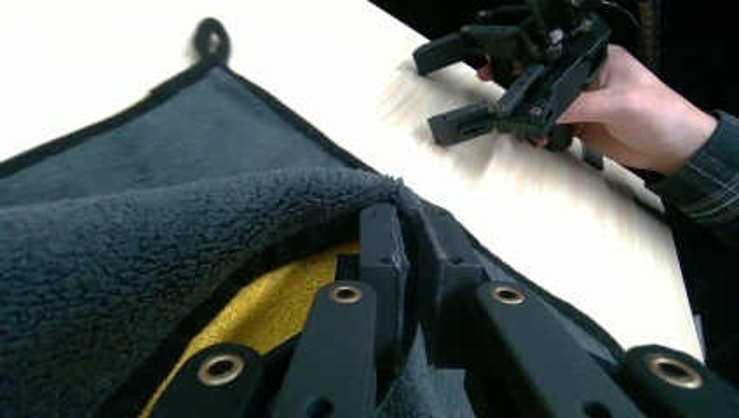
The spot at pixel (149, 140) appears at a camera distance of 18.2 cm.
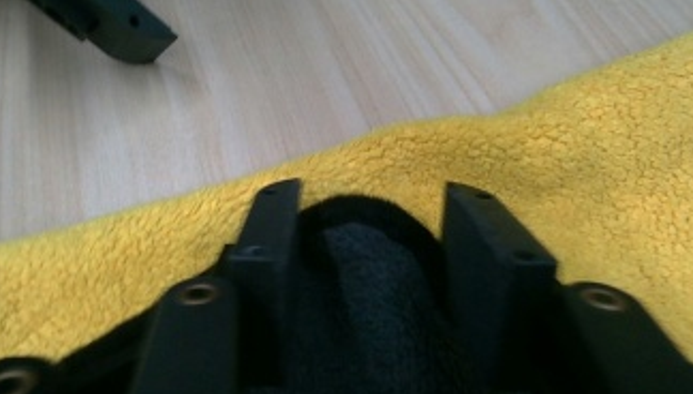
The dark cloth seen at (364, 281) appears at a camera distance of 8.6 cm.
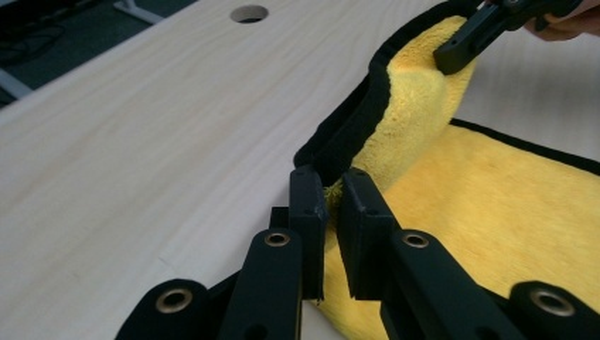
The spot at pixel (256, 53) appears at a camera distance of 34.0 cm.
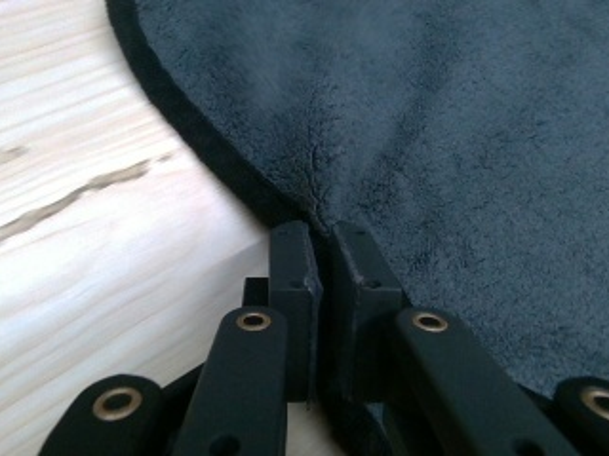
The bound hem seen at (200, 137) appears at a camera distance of 11.5 cm.
